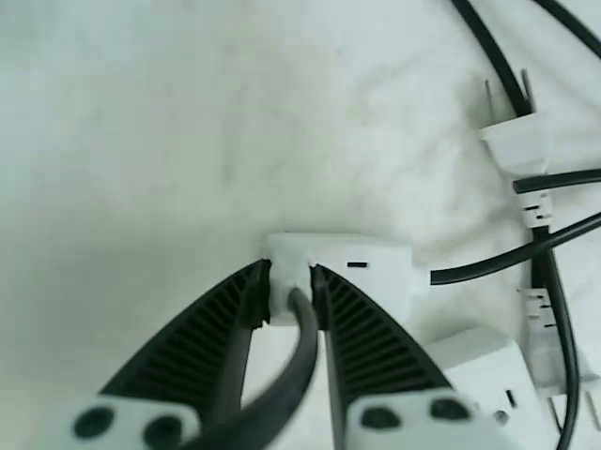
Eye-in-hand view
How far off is the surface at (472, 260) from whoever took this picture in centimetres? Tell me briefly.
Roughly 16.0 centimeters from the viewpoint.
Could you estimate how far the surface at (555, 360) is from the camera in centimetres? Tell me briefly.
Looks like 16.0 centimeters.
What distance is the surface at (4, 80) from the camera at in centimetres? Tell me briefly.
14.4 centimeters or so.
